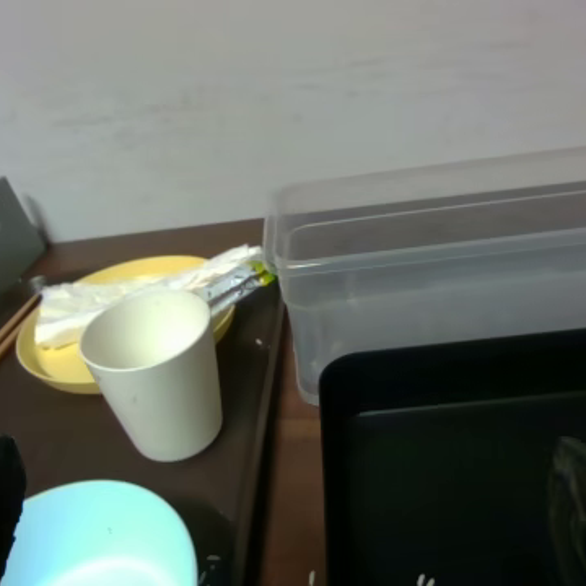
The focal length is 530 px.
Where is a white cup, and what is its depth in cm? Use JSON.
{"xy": [157, 373], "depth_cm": 26.9}
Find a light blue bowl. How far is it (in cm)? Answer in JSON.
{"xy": [93, 537], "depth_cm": 25.4}
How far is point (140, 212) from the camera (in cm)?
63.1
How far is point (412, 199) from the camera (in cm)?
40.3
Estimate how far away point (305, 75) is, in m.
0.539
